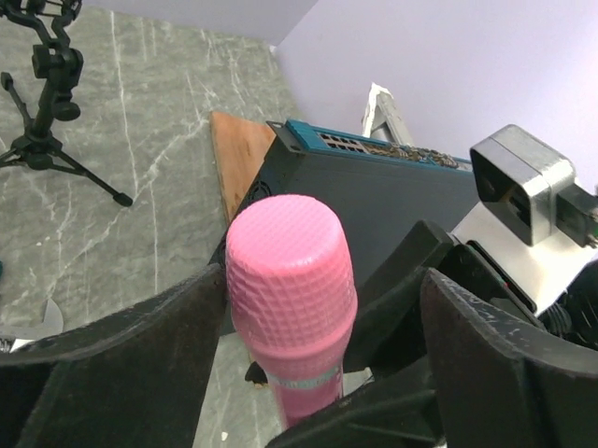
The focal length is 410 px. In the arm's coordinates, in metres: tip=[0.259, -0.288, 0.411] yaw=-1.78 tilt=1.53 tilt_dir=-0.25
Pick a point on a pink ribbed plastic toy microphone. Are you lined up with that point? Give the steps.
Pink ribbed plastic toy microphone: at (292, 296)
Going straight down, the gripper lands at: (41, 417)
Error right in the image ≈ -0.022 m (as if seen from straight overhead; perspective puts the point's pixel right of the landing spot)
Error up in the image ≈ -0.021 m (as if seen from straight overhead; perspective puts the point's pixel above the landing spot)
Image right, in the arm's axes = (cos(yaw), sin(yaw)) = (cos(-1.78), sin(-1.78)) = (-0.208, -0.978)
Image up, in the arm's axes = (-sin(yaw), cos(yaw)) = (0.978, -0.208)
Move = error right * image right + error up * image up = -0.022 * (-0.208, -0.978) + (-0.021) * (0.978, -0.208) = (-0.016, 0.026) m
Target = tip + move = (0.259, -0.288) + (-0.016, 0.026) = (0.243, -0.262) m
Distance to move = sqrt((-0.016)^2 + 0.026^2) = 0.031 m
Lined up (within 0.02 m)? 0.031 >= 0.02, so no
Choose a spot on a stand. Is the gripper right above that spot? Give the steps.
Stand: at (36, 147)
Going straight down, the gripper lands at: (41, 417)
Error right in the image ≈ -0.113 m
Error up in the image ≈ 0.229 m
Image right, in the arm's axes = (cos(yaw), sin(yaw)) = (cos(-1.78), sin(-1.78)) = (-0.208, -0.978)
Image up, in the arm's axes = (-sin(yaw), cos(yaw)) = (0.978, -0.208)
Move = error right * image right + error up * image up = -0.113 * (-0.208, -0.978) + 0.229 * (0.978, -0.208) = (0.247, 0.063) m
Target = tip + move = (0.259, -0.288) + (0.247, 0.063) = (0.506, -0.225) m
Distance to move = sqrt(0.247^2 + 0.063^2) = 0.255 m
Lined up (within 0.02 m)? 0.255 >= 0.02, so no
